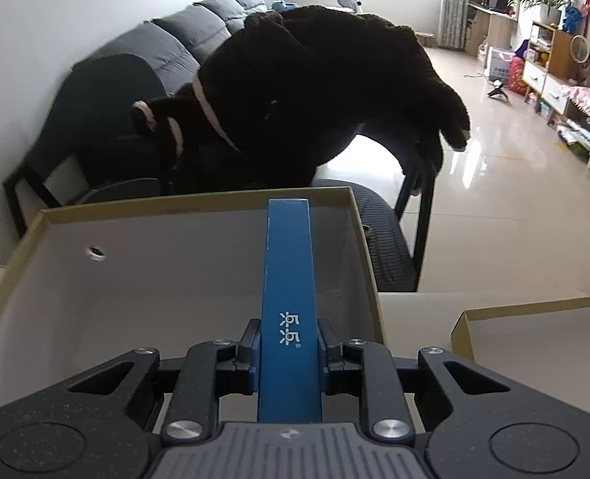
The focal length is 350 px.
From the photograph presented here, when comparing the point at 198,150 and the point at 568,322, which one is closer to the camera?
the point at 568,322

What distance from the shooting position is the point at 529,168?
1.81 metres

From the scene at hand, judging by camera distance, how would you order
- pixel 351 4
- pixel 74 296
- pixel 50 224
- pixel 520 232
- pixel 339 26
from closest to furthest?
1. pixel 50 224
2. pixel 74 296
3. pixel 339 26
4. pixel 520 232
5. pixel 351 4

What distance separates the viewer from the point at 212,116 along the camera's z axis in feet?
2.24

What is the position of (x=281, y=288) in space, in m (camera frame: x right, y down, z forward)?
(-0.005, 0.018, 0.131)

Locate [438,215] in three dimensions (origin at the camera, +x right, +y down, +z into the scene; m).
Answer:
(0.661, -0.114, 1.526)

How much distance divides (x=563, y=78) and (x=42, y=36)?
3212mm

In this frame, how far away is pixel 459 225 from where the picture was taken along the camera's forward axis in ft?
4.82

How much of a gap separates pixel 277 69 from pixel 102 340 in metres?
0.59

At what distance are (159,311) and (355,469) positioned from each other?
27.0 cm

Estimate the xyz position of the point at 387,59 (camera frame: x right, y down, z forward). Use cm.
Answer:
(18.6, -36.4, 62.8)

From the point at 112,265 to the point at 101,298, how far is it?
5.0 centimetres

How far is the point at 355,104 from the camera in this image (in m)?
0.67

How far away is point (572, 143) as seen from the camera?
1876 millimetres

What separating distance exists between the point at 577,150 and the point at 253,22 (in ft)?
8.01

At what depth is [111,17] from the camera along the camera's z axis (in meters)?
1.09

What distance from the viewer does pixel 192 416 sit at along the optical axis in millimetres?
59

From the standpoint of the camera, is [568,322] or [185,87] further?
[185,87]

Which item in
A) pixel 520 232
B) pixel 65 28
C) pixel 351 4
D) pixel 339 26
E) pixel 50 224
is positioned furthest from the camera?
pixel 351 4

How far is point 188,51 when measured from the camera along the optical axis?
4.646 feet

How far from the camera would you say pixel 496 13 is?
106.82 inches

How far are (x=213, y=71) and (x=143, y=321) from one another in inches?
22.92

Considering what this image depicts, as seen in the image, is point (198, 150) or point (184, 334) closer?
point (184, 334)
